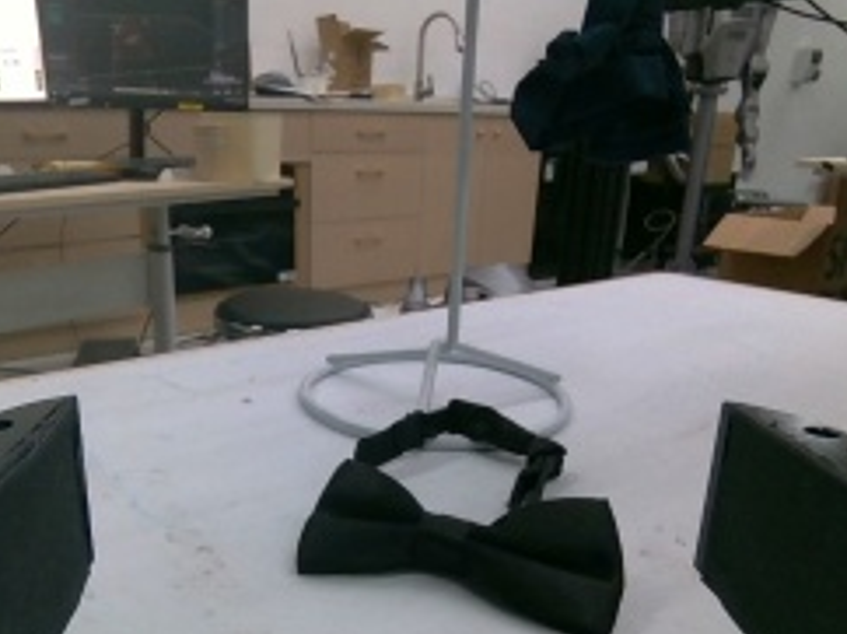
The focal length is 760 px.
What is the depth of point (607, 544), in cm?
22.6
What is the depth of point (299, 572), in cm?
24.1
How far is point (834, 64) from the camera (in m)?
3.58
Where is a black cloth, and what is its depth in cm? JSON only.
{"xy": [600, 96], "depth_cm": 29.7}
